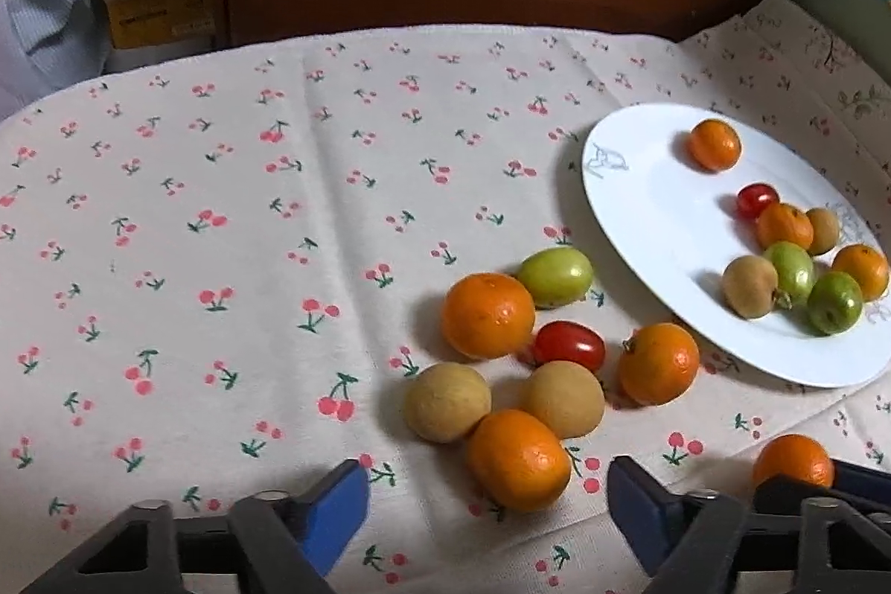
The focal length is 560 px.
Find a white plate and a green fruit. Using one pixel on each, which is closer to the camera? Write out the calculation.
White plate: pixel (653, 208), depth: about 27.1 cm
Green fruit: pixel (554, 277), depth: about 21.7 cm
Compare the depths: 21.7 < 27.1
Closer to the camera: green fruit
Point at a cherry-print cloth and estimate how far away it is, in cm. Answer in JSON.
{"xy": [155, 266], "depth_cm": 20.2}
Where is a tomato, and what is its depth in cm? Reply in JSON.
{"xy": [569, 343], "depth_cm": 20.1}
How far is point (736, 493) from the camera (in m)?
0.192
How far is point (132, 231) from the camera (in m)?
0.209
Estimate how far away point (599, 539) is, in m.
0.175
